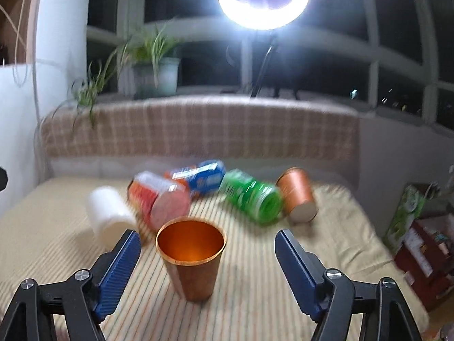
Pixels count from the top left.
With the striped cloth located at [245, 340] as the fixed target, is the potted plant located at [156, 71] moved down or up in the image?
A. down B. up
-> A
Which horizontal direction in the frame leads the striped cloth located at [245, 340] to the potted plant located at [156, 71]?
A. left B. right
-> A
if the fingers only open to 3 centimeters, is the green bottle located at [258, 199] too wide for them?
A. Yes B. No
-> A
